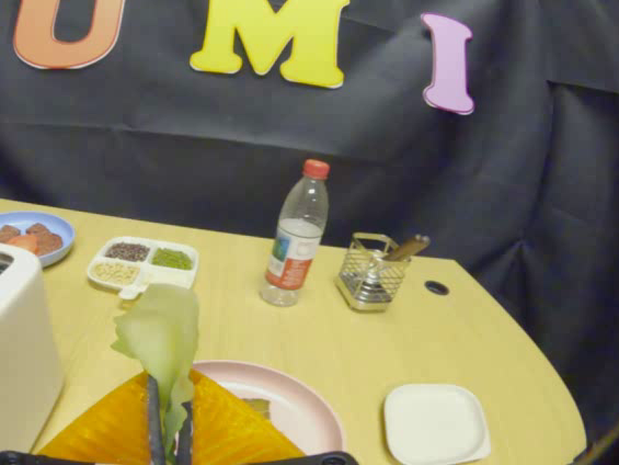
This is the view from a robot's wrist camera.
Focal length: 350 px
depth reading for the wooden table at 351,342: 475 mm
camera-to-blue plate distance: 419 mm
the point at 95,398 depth from viewpoint: 248 mm
direct distance the point at 262,353–the small white square tray at 436,424: 247 mm
red cap position in the image: 316,170
